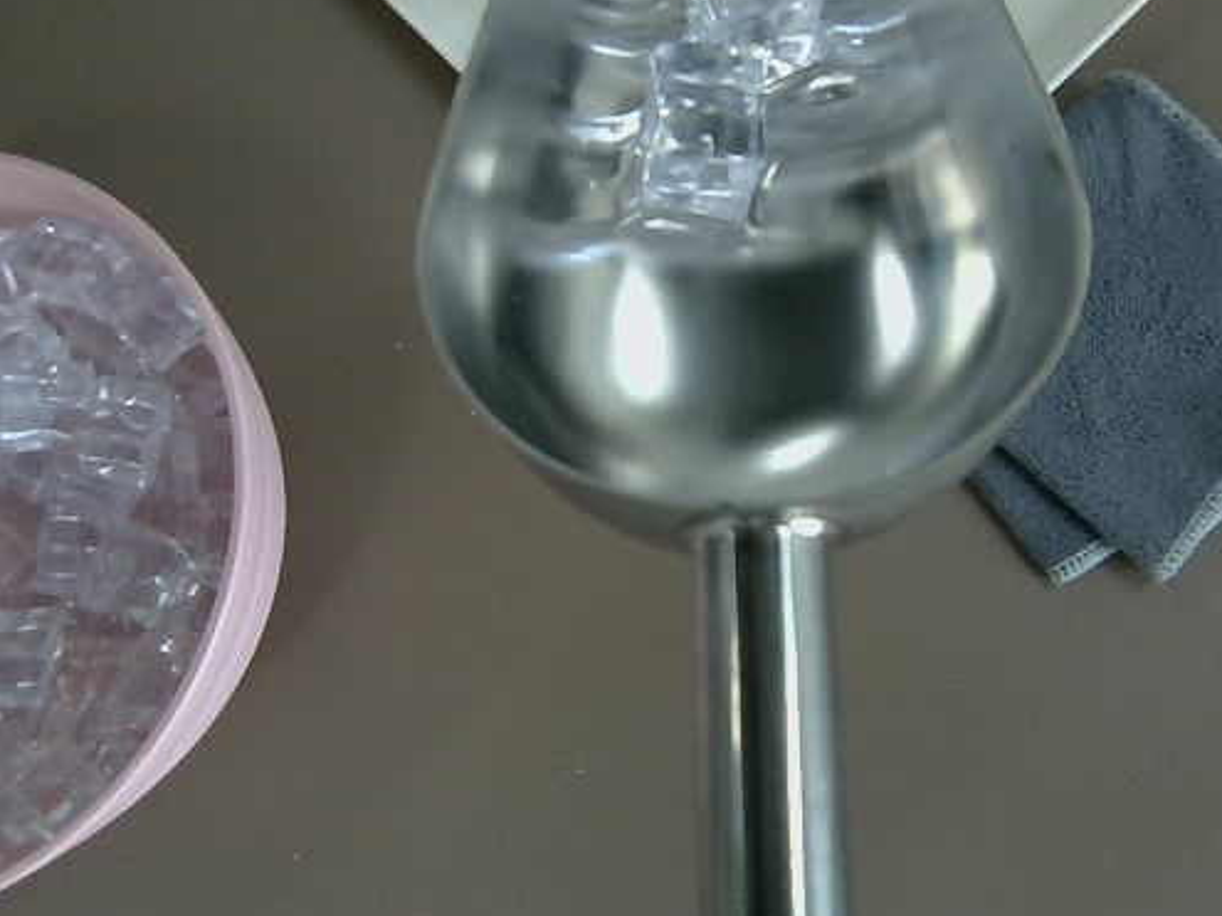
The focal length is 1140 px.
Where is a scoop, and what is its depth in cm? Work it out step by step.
Pixel: (754, 391)
Endpoints: (585, 505), (1076, 310)
Size in pixels = √((1076 − 585)² + (505 − 310)²) = 528 px
Real size ≈ 6.3 cm
Distance = focal length × real size / size in pixels = 1140 × 6.3 / 528 = 13.6 cm
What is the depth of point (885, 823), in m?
0.338
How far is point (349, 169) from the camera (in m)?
0.401
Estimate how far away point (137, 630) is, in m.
0.326
